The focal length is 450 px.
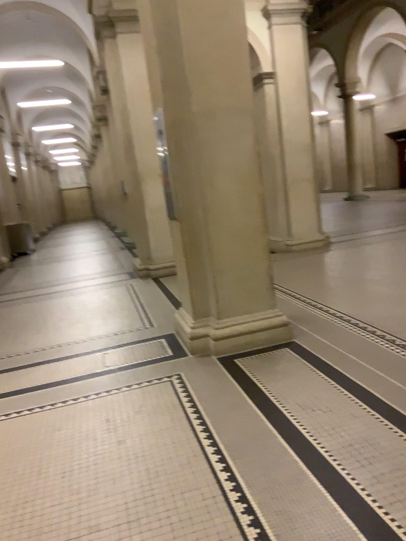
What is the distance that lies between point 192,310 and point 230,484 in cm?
201

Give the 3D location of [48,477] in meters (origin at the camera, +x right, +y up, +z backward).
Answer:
(-0.82, -1.14, -2.39)

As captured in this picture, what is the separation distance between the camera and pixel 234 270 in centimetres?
381

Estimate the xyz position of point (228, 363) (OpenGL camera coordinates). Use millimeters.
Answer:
(212, -796, -3607)

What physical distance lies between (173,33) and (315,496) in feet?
10.9

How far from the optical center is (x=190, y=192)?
374cm

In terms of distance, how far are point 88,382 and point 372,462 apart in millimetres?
2220

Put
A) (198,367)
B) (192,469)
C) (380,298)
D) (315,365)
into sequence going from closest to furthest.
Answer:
(192,469) < (315,365) < (198,367) < (380,298)

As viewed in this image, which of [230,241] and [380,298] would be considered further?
[380,298]

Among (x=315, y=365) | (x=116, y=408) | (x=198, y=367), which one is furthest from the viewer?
(x=198, y=367)

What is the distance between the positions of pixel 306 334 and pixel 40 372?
2365 millimetres

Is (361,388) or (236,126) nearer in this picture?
(361,388)

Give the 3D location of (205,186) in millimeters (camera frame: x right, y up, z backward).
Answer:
(25, 645, -3678)

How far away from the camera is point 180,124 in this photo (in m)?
3.64

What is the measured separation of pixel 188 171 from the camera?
3.68m

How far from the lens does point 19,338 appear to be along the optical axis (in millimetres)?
4965

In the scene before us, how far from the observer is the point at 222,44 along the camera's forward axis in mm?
3506

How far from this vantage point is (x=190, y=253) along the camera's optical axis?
3.94 meters

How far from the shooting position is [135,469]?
7.71 ft

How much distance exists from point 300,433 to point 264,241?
5.92 ft

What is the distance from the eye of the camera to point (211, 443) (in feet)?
8.18

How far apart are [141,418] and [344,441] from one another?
1.25m
